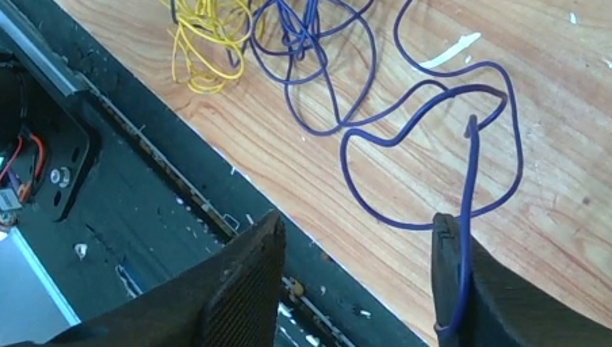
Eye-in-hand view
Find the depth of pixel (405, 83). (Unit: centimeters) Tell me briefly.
From the viewpoint of this photo, pixel (405, 83) is 25.9 centimeters away.
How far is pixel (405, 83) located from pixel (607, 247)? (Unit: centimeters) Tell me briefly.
Straight-line distance, pixel (405, 83) to pixel (607, 247): 11.0 centimeters.
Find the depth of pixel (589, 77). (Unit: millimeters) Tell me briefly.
Pixel (589, 77) appears at a camera distance of 208 millimeters.
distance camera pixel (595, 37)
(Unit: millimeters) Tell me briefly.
The camera sees pixel (595, 37) at a depth of 207 millimeters.
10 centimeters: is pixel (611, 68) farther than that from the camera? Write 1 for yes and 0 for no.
1
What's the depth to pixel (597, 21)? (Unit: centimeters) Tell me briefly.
Pixel (597, 21) is at a depth of 20.6 centimeters.
